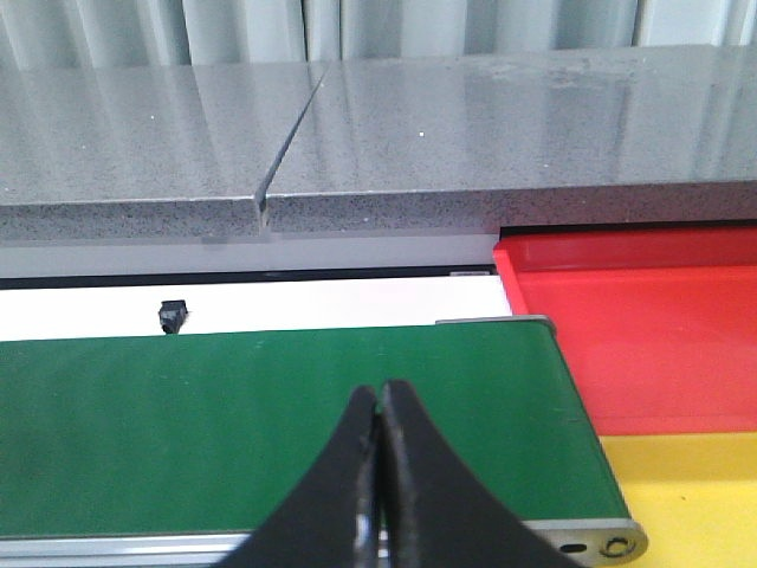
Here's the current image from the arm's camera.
Which sideways direction, as seen in the image, moves the gripper away from the yellow tray at x=698, y=497? -> Left.
Which side of the frame should the red tray at x=639, y=320 be slid toward to align with the gripper? -> Left.
Should the gripper be moved down or up in the picture so that it moves toward the yellow tray at x=698, y=497? -> Down.
I need the image direction: is the red tray at x=639, y=320 up or down from the yellow tray at x=698, y=497 in this shot? -> Up.
Would the gripper's fingertips stop short of the red tray at x=639, y=320 on a forward move of 10 centimetres? Reply YES or NO. -> YES.
